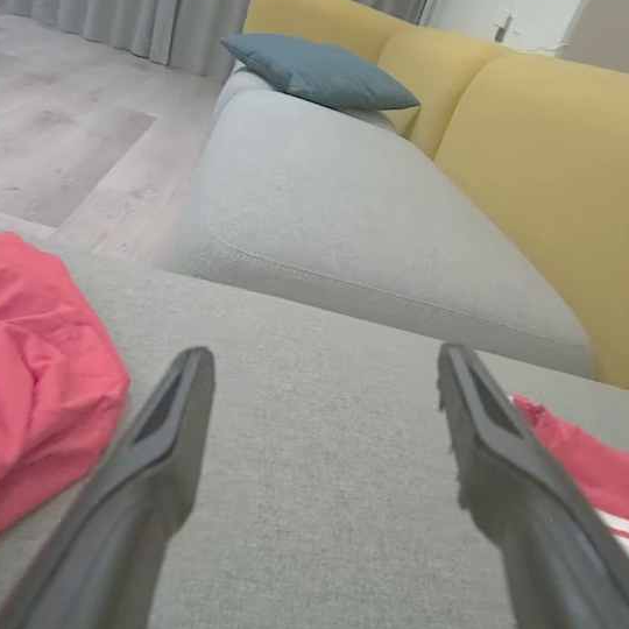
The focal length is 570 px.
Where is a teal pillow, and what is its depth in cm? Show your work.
Location: (324, 75)
Edges: (222, 41), (419, 103)
Apparent span = sqrt((419 - 222)**2 + (103 - 41)**2) = 207 px
True span ~ 64.6 cm
Depth = focal length * true span / apparent span = 570 * 64.6 / 207 = 177.9 cm
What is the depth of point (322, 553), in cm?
25.0
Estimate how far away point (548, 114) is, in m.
1.115
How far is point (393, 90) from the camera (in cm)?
175.0
